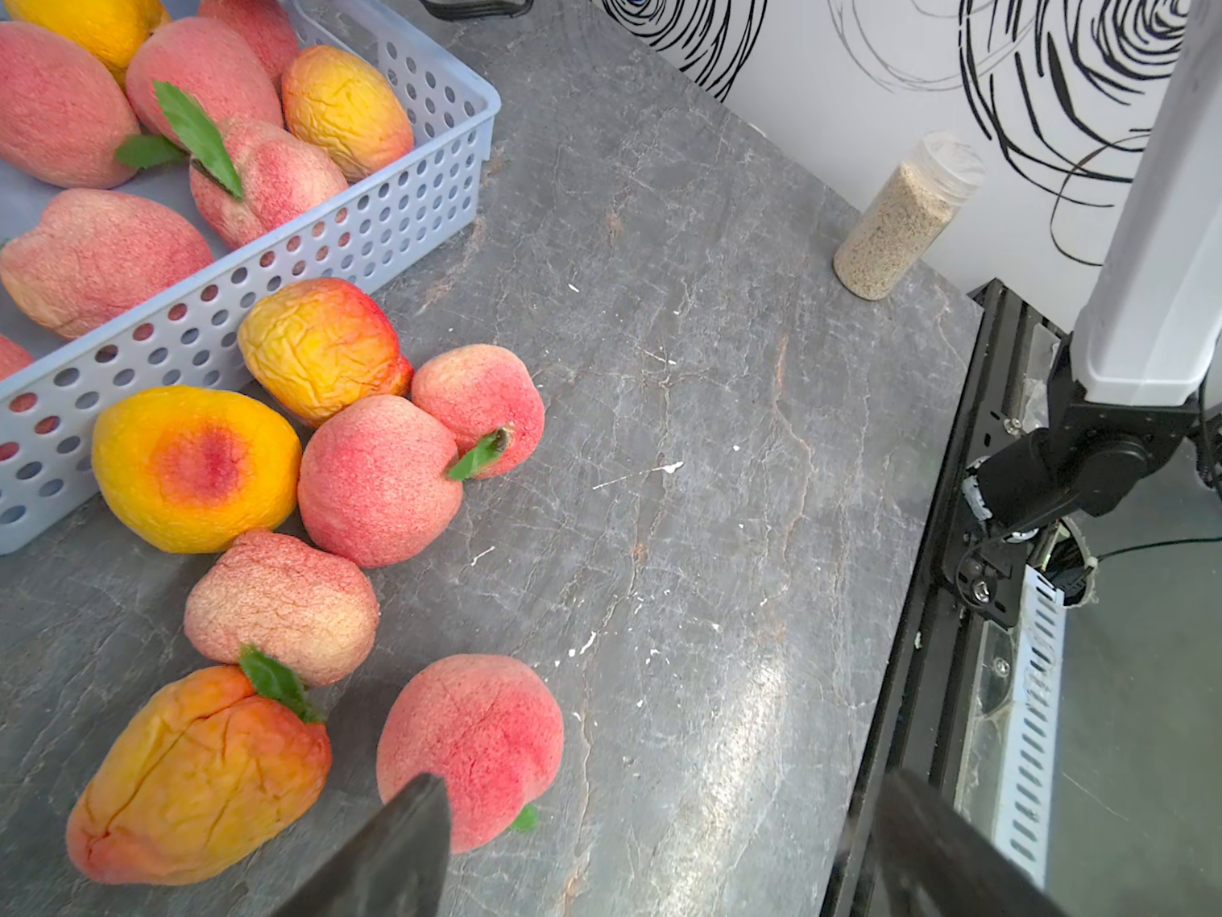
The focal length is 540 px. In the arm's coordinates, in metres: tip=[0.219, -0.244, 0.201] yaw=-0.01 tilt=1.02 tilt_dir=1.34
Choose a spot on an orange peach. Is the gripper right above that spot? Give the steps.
Orange peach: pixel (196, 454)
Where the gripper would land: (535, 805)
Gap right in the picture ≈ -0.149 m
Gap up in the picture ≈ 0.115 m
Picture right, in the arm's axes = (cos(yaw), sin(yaw)) = (cos(-0.01), sin(-0.01)) = (1.000, -0.010)
Picture up, in the arm's axes = (-sin(yaw), cos(yaw)) = (0.010, 1.000)
Move = gap right × picture right + gap up × picture up = -0.149 × (1.000, -0.010) + 0.115 × (0.010, 1.000) = (-0.148, 0.116) m
Target = tip + move = (0.219, -0.244) + (-0.148, 0.116) = (0.071, -0.128) m
Length of the move = √((-0.148)² + 0.116²) = 0.188 m
Lined up (within 0.02 m)? 0.188 ≥ 0.02, so no
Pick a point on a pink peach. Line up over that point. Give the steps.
Pink peach: pixel (475, 719)
Where the gripper would land: (535, 805)
Gap right in the picture ≈ -0.028 m
Gap up in the picture ≈ 0.026 m
Picture right, in the arm's axes = (cos(yaw), sin(yaw)) = (cos(-0.01), sin(-0.01)) = (1.000, -0.010)
Picture up, in the arm's axes = (-sin(yaw), cos(yaw)) = (0.010, 1.000)
Move = gap right × picture right + gap up × picture up = -0.028 × (1.000, -0.010) + 0.026 × (0.010, 1.000) = (-0.028, 0.026) m
Target = tip + move = (0.219, -0.244) + (-0.028, 0.026) = (0.191, -0.218) m
Length of the move = √((-0.028)² + 0.026²) = 0.038 m
Lined up to begin with (within 0.02 m)? 0.038 ≥ 0.02, so no
